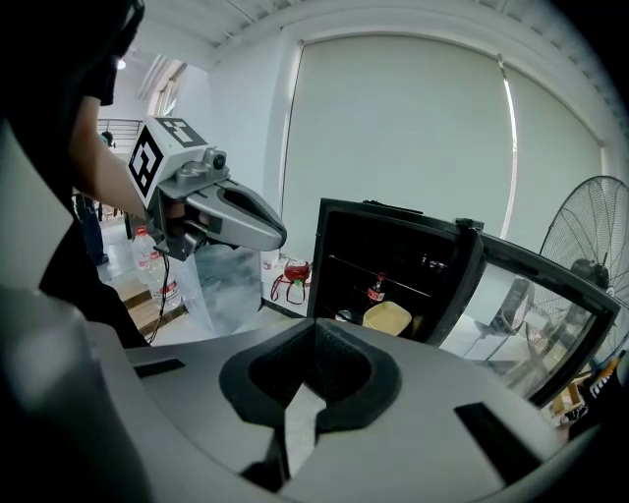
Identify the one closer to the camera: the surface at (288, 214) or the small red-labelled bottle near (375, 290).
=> The small red-labelled bottle near (375, 290)
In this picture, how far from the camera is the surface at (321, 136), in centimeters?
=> About 95.6 centimeters
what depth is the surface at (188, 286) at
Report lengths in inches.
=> About 34.3 inches
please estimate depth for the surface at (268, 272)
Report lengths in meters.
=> About 1.264 meters
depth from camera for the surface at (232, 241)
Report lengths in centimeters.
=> About 14.8 centimeters
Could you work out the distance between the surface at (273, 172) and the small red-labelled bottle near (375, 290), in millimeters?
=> About 1101 millimeters
